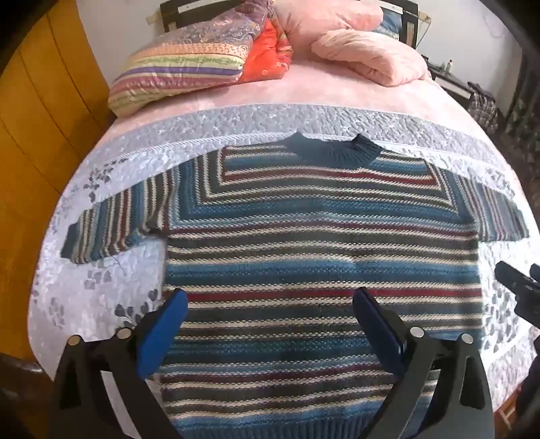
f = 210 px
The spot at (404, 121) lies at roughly 41.5 centimetres from the camera.
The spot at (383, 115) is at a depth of 43.1 centimetres.
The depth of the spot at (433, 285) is 22.0 centimetres.
